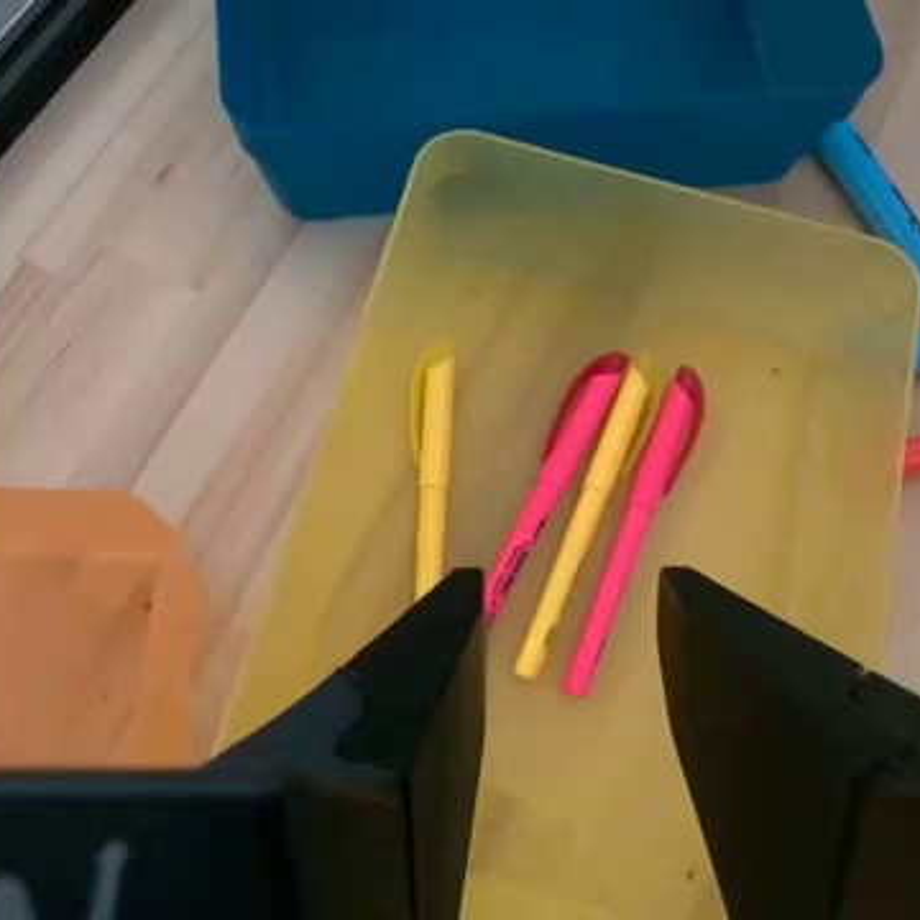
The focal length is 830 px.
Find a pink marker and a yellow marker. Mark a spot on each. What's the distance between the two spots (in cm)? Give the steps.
Pink marker: pixel (681, 417), depth ≈ 32.8 cm
Yellow marker: pixel (617, 438), depth ≈ 32.4 cm
Gap across the image ≈ 2.7 cm
Depth gap = 32.8 - 32.4 = 0.4 cm
Straight-line distance = √(gap across the image² + depth gap²) = √(2.7² + 0.4²) = 2.7 cm
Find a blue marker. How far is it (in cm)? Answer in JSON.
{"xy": [849, 162], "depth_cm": 37.3}
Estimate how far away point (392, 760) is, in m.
0.061
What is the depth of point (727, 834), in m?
0.083
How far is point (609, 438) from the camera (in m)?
0.324
